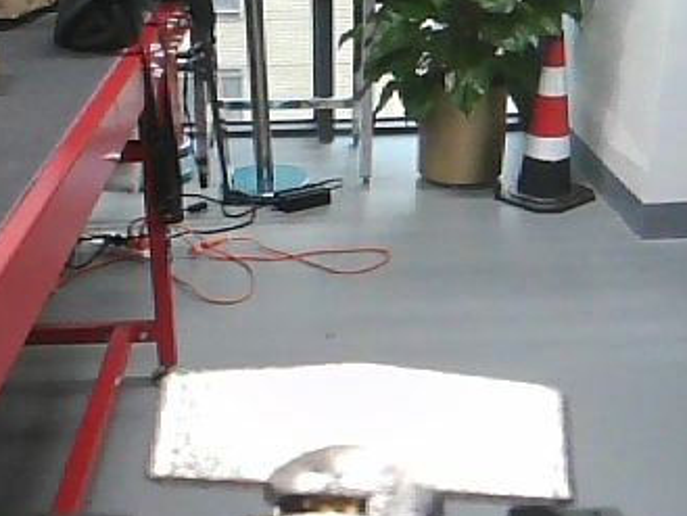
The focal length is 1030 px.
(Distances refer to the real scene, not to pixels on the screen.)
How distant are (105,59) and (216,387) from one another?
5.590 ft

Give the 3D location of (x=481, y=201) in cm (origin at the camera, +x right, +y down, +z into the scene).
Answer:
(41.3, -17.0, 310.7)

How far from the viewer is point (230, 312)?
2478 millimetres

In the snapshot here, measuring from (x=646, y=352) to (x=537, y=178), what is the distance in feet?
2.877

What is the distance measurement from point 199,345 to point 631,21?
1.476 meters

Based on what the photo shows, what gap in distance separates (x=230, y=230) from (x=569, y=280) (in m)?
0.950

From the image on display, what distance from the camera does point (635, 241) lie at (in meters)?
2.829

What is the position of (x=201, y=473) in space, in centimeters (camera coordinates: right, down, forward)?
(-2.5, 3.8, 18.2)

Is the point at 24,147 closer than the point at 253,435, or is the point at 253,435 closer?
the point at 253,435

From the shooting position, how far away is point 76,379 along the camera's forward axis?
2.190 m

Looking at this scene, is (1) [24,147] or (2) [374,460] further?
(1) [24,147]

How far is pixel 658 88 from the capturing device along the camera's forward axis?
2.696m

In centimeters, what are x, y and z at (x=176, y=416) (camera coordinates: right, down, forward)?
(-3.0, 2.9, 18.5)

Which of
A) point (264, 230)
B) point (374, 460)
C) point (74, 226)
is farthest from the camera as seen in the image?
point (264, 230)

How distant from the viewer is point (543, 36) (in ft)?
9.607

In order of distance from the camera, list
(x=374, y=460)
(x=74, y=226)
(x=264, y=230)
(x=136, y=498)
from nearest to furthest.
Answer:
(x=374, y=460)
(x=74, y=226)
(x=136, y=498)
(x=264, y=230)

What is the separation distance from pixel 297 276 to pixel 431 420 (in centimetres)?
246.4

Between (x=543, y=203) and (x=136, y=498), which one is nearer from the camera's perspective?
(x=136, y=498)

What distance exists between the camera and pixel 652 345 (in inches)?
91.75

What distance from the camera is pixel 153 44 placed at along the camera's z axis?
6.367 ft

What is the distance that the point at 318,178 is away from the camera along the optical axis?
10.719 ft

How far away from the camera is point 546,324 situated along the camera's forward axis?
2.413 meters

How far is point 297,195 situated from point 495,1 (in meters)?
0.783
